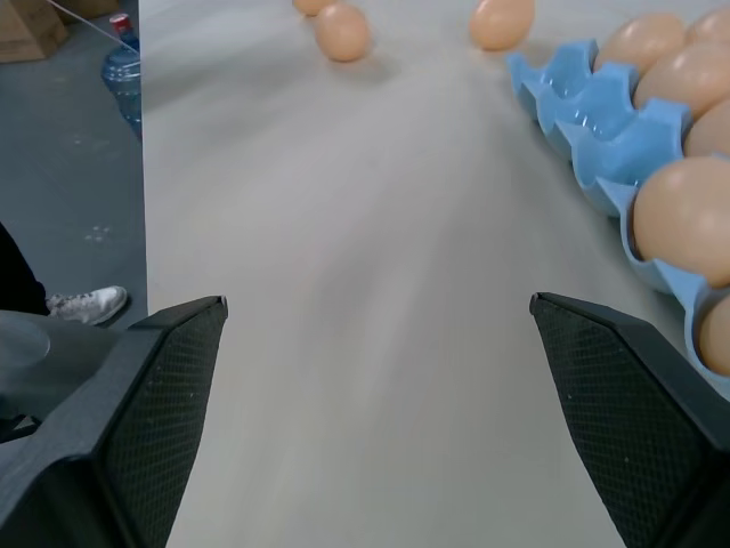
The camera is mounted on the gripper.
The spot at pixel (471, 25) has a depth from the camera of 0.34 m.
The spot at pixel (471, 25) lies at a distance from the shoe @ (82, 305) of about 1.14 m.
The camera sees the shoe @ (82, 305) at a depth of 1.13 m.
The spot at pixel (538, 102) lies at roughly 0.25 m from the camera.
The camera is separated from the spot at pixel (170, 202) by 0.27 m.
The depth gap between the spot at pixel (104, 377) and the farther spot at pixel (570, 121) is 0.18 m.
